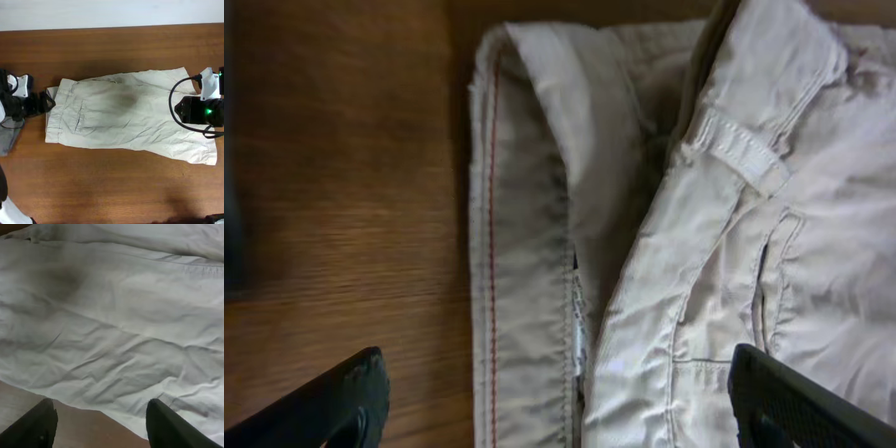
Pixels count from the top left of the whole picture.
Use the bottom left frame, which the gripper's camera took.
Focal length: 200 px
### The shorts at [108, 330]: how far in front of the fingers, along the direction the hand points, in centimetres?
20.9

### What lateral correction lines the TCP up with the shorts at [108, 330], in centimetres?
1.1 to the right

